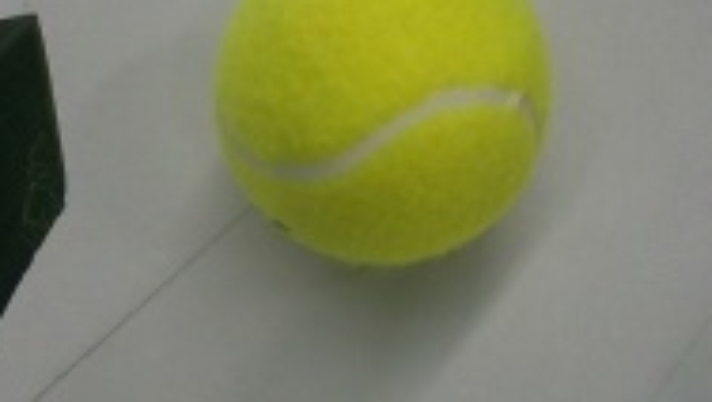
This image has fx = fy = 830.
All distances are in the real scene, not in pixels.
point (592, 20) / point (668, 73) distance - 2.4 centimetres
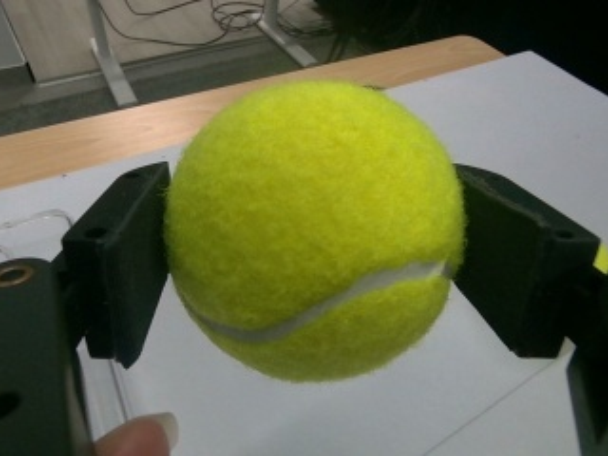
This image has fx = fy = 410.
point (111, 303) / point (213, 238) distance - 2.3 centimetres
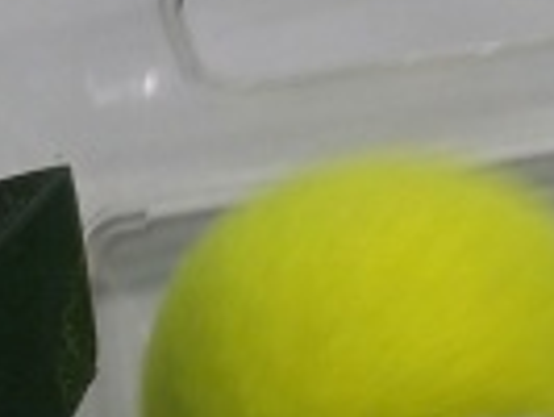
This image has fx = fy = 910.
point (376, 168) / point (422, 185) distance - 0.7 centimetres
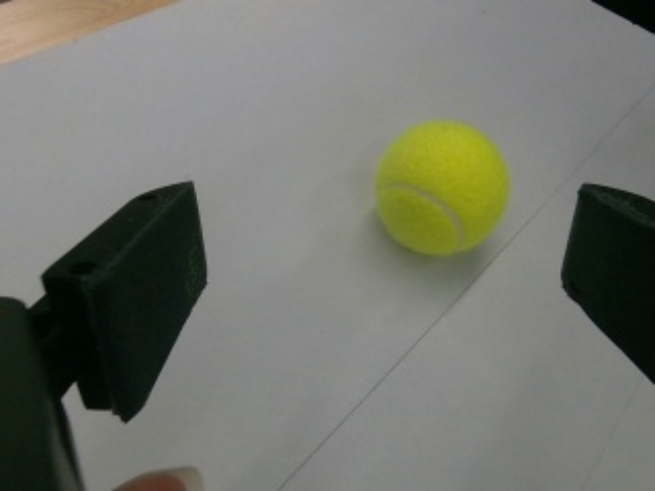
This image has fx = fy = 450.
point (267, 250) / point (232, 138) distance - 8.3 centimetres
